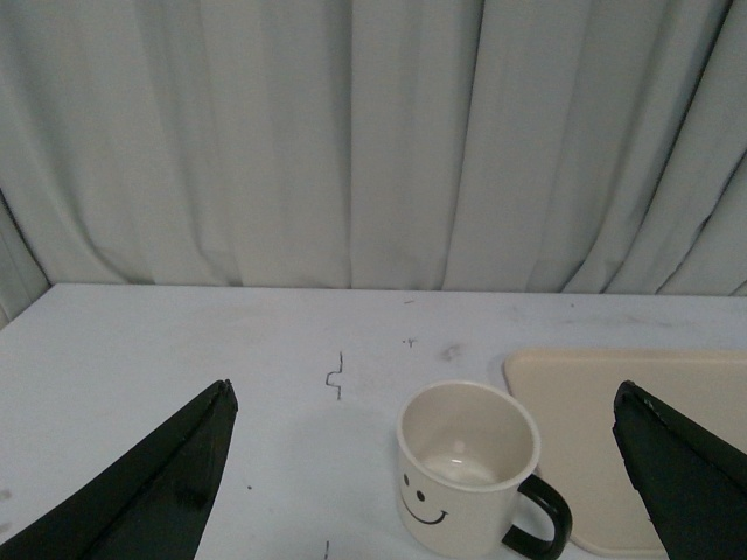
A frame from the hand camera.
the mug near (468,440) lateral side: right
the mug near (468,440) depth (from camera) (inches): 14.7
Tool tip up/down in camera frame to the mug near (468,440): down
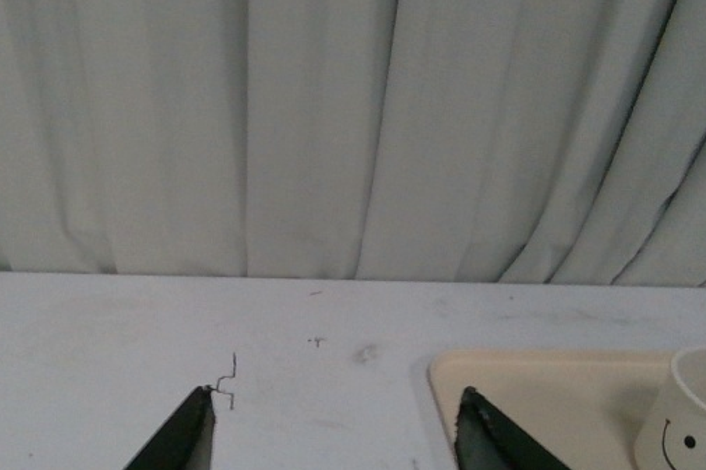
the mug near (680,439) lateral side: right
the mug near (680,439) depth (from camera) (inches): 14.0
Tool tip up/down in camera frame to the mug near (680,439): down
